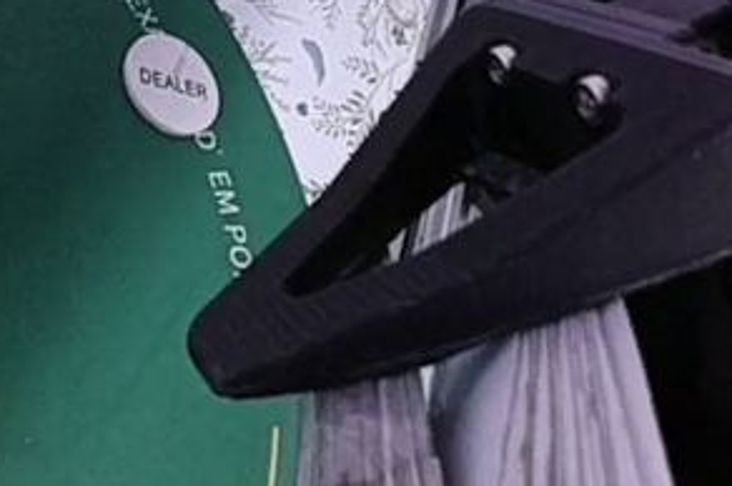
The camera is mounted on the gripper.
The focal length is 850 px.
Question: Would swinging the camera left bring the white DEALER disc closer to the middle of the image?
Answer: yes

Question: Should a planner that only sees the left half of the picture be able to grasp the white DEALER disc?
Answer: yes

